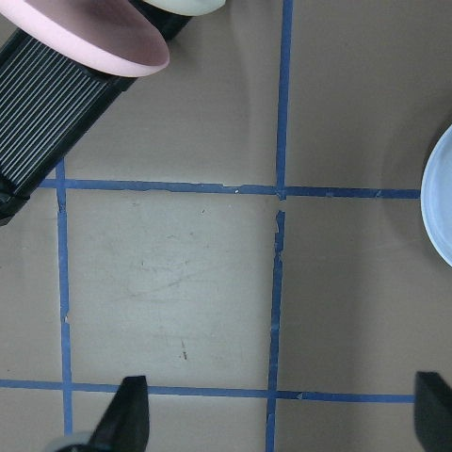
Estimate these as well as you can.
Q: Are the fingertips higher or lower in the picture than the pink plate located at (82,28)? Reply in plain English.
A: In the picture, the fingertips appear lower than the pink plate located at (82,28).
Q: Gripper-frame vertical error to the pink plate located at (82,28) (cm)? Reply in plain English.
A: The up/down offset of the pink plate located at (82,28) from the tool axis, in the tool frame, is 18.3 cm up.
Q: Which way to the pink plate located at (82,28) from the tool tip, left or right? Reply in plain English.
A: To grasp the pink plate located at (82,28), the jaws have to slide left.
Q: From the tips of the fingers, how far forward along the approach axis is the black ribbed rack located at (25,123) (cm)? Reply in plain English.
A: To be level with the black ribbed rack located at (25,123), the gripper must still advance 29.9 cm.
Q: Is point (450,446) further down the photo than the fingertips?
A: Yes.
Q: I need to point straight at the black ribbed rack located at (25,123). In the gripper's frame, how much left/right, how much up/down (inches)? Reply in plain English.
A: The sideways and vertical offset from the gripper's axis to the black ribbed rack located at (25,123) is 9.2 in to the left and 5.2 in up.
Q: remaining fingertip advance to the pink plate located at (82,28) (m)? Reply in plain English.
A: Counting only the direction the gripper points, the pink plate located at (82,28) is ahead of the jaw tips by 0.170 m.
